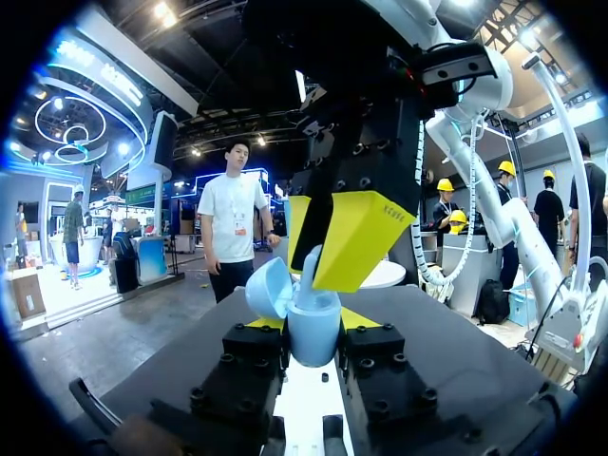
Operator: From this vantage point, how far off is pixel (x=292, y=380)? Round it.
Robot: Approx. 0.23m
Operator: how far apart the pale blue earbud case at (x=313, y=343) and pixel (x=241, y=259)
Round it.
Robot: Approx. 1.21m
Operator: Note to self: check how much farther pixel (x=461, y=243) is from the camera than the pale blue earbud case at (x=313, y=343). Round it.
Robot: Approx. 1.53m
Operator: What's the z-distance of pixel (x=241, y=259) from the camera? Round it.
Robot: Approx. 1.19m
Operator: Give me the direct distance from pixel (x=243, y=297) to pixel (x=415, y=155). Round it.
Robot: Approx. 0.64m
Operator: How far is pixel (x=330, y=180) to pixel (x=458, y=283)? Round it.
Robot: Approx. 2.21m
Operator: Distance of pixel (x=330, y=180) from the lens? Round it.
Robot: Approx. 0.09m
